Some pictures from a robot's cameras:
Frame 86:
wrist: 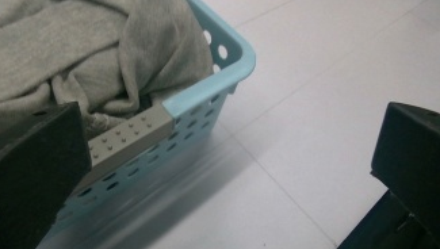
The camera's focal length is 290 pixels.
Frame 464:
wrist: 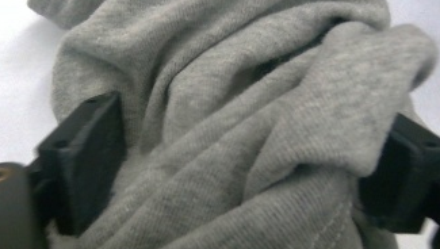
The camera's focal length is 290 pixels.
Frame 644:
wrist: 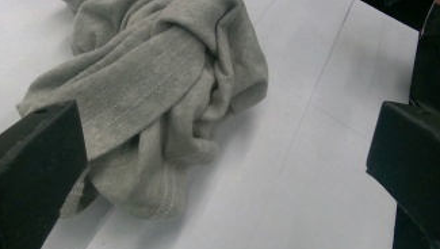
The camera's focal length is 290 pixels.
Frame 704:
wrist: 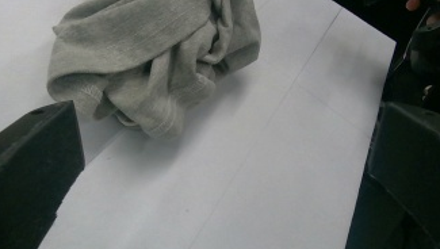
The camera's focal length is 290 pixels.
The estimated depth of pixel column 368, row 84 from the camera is 40.2 centimeters.
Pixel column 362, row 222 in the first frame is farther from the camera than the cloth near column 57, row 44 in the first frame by 8.4 centimeters.
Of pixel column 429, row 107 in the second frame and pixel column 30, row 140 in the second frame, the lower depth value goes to pixel column 30, row 140 in the second frame.
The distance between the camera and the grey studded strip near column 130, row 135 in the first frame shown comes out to 12.2 centimeters.
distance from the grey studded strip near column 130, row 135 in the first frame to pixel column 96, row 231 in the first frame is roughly 8.7 centimeters
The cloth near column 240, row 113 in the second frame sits 5.8 centimeters from the camera.
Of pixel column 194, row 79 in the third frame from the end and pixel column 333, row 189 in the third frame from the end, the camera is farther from pixel column 194, row 79 in the third frame from the end.
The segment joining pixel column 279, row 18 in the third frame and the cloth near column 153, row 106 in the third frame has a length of 26.5 centimeters.
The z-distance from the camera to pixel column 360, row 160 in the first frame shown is 23.9 centimeters.
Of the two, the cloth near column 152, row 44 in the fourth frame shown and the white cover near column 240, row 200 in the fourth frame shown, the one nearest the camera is the cloth.
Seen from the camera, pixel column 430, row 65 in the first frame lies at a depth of 32.5 centimeters.
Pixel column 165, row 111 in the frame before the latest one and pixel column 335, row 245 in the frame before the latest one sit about 16.8 centimeters from each other.
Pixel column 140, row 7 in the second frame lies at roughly 8.1 centimeters from the camera.
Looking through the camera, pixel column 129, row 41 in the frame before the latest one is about 16.0 centimeters away.
